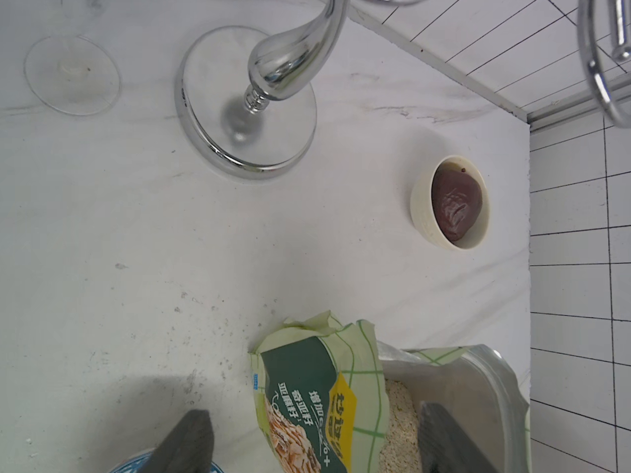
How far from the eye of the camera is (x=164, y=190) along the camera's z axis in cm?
30.1

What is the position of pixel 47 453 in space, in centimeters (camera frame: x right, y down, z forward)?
(-20.1, 15.2, 24.4)

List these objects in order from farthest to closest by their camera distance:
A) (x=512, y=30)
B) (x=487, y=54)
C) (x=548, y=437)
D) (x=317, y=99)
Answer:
(x=548, y=437) → (x=487, y=54) → (x=512, y=30) → (x=317, y=99)

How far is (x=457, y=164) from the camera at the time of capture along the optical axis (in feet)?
1.404

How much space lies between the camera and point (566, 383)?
57.0cm

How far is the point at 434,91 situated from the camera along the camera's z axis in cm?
50.4

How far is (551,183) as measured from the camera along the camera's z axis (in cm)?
64.6

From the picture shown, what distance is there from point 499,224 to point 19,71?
2.028 ft

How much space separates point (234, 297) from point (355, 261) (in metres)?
0.151

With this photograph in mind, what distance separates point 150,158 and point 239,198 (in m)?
0.088

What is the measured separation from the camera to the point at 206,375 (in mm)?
306

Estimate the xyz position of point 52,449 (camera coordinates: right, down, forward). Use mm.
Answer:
(-198, 150, 246)

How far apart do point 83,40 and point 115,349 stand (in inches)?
9.81

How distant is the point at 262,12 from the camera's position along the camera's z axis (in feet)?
1.205

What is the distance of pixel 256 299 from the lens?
1.105 feet

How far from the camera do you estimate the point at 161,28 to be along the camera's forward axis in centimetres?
31.2

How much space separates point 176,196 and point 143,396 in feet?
0.541

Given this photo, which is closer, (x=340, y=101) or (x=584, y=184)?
(x=340, y=101)

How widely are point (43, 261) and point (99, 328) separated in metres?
0.065

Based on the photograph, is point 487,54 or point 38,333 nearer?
point 38,333

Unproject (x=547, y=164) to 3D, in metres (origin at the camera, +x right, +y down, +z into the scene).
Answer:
(0.439, -0.128, 0.656)

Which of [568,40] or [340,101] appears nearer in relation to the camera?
[340,101]

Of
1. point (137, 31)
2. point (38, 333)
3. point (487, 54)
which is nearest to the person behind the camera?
point (38, 333)
